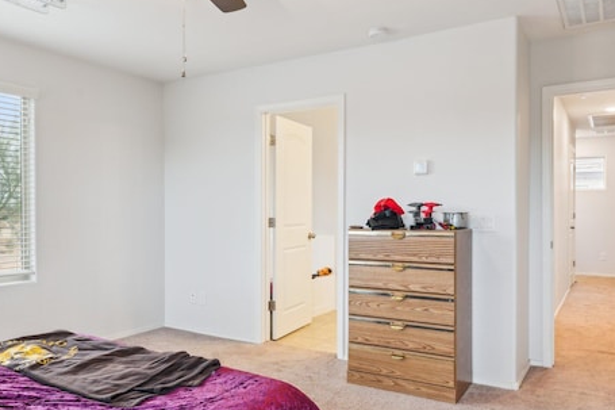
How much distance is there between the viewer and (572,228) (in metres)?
7.34

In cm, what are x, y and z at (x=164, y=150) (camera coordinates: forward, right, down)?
(493, -145, -55)

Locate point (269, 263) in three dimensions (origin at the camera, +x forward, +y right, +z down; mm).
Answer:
(4337, -339, 528)

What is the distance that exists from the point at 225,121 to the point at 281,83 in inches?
27.7

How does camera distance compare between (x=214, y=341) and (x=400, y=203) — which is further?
(x=214, y=341)

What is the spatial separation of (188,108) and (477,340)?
336 centimetres

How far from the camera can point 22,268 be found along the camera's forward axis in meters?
3.80

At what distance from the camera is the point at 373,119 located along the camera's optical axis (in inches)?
144

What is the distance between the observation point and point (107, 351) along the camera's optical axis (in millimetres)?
2158

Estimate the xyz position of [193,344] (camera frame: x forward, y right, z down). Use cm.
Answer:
(426, -100, 124)

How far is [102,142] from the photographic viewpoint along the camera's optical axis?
4349mm

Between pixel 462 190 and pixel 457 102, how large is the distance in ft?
2.02

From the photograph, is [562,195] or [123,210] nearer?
[123,210]

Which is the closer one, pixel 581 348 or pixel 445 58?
pixel 445 58

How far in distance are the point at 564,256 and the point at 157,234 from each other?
5.14 meters

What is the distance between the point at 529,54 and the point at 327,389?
285 cm

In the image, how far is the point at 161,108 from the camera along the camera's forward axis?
4.93 metres

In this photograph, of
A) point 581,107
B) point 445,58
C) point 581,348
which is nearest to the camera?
point 445,58

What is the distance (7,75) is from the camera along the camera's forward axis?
12.1ft

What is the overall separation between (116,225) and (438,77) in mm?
3108

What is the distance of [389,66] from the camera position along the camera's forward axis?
360 centimetres

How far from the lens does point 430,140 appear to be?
11.2 ft

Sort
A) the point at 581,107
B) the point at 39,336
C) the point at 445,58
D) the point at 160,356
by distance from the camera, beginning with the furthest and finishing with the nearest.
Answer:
the point at 581,107 → the point at 445,58 → the point at 39,336 → the point at 160,356
